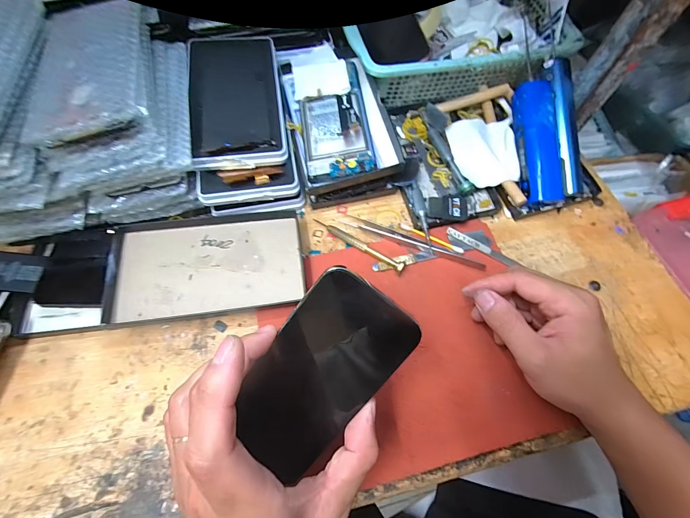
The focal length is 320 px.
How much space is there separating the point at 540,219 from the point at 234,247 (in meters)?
0.331

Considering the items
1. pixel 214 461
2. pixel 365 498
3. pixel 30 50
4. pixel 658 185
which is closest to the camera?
pixel 214 461

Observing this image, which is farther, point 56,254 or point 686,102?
point 686,102

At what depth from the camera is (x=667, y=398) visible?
0.276 metres

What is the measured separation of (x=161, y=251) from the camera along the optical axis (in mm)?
309

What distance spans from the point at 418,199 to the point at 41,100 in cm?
34.4

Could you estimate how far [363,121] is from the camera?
335mm

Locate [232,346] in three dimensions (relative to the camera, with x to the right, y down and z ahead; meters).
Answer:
(-0.048, 0.037, 0.136)

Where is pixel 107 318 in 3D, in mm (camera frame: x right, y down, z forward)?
(-206, 52, 277)

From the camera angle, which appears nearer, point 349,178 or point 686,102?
point 349,178

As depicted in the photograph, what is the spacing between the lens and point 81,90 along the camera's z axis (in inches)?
10.20

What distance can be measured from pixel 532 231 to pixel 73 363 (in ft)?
1.546

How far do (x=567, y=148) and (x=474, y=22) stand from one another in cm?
20.9

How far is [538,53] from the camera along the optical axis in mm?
364

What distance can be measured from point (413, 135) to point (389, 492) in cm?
36.6

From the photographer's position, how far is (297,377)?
247 millimetres

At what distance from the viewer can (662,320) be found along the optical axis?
1.000 ft

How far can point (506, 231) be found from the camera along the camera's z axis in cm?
35.0

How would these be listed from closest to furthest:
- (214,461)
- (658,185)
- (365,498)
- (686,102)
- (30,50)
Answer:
1. (214,461)
2. (365,498)
3. (30,50)
4. (658,185)
5. (686,102)

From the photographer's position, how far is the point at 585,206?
36.1cm

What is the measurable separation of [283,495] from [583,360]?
0.704 feet

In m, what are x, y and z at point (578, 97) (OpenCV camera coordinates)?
(0.256, -0.177, 0.350)

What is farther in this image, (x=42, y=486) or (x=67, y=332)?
(x=67, y=332)
